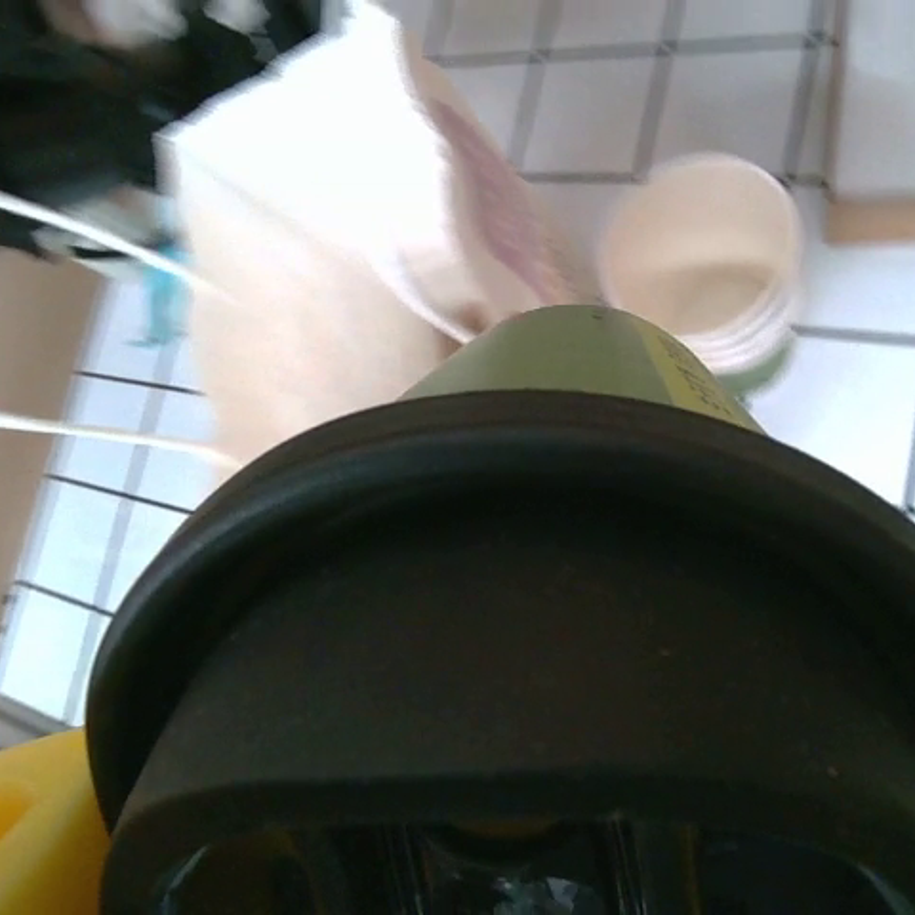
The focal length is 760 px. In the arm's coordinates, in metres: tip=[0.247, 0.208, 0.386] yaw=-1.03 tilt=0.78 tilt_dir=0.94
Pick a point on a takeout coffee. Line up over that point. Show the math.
Takeout coffee: at (563, 553)
Spot straight below the gripper: (540, 743)
Offset right in the image ≈ 0.018 m
Offset up in the image ≈ 0.017 m
Image right, in the arm's axes = (cos(yaw), sin(yaw)) = (cos(-1.03), sin(-1.03)) = (0.515, -0.857)
Image up, in the arm's axes = (-sin(yaw), cos(yaw)) = (0.857, 0.515)
Move = offset right × image right + offset up × image up = 0.018 × (0.515, -0.857) + 0.017 × (0.857, 0.515) = (0.024, -0.007) m
Target = tip + move = (0.247, 0.208) + (0.024, -0.007) = (0.271, 0.201) m
Distance to move = √(0.024² + (-0.007)²) = 0.025 m
Lined up to begin with (within 0.02 m)? 0.025 ≥ 0.02, so no
